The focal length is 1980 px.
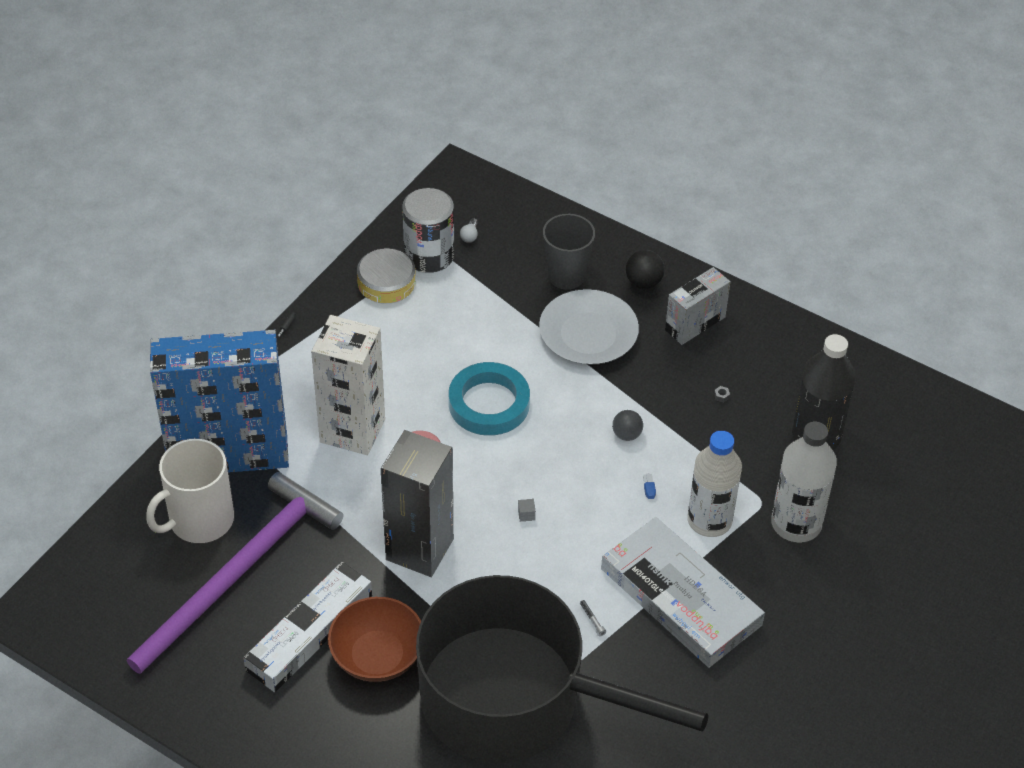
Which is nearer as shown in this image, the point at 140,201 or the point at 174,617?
the point at 174,617

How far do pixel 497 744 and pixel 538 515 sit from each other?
0.380 meters

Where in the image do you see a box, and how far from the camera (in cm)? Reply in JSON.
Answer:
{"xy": [223, 395], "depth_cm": 256.0}

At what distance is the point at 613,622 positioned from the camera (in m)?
2.539

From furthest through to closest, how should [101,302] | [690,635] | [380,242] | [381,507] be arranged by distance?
1. [101,302]
2. [380,242]
3. [381,507]
4. [690,635]

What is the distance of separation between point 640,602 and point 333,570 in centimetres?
39.7

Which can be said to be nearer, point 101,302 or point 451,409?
point 451,409

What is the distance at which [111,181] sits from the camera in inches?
155.65

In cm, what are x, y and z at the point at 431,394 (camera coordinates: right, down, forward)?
(-11.3, 1.5, 277.8)

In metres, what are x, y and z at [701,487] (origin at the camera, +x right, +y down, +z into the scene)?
(0.245, 0.134, 2.558)

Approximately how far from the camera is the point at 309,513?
8.612ft

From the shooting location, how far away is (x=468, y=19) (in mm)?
4290

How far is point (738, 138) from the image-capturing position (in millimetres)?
4062

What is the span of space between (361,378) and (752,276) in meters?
1.412

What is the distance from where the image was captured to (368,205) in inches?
154.39

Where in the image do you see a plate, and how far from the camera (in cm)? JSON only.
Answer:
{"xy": [589, 326], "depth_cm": 285.9}

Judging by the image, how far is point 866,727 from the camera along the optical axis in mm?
2447

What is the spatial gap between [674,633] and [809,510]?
0.241 m

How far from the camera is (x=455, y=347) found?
2.835 meters
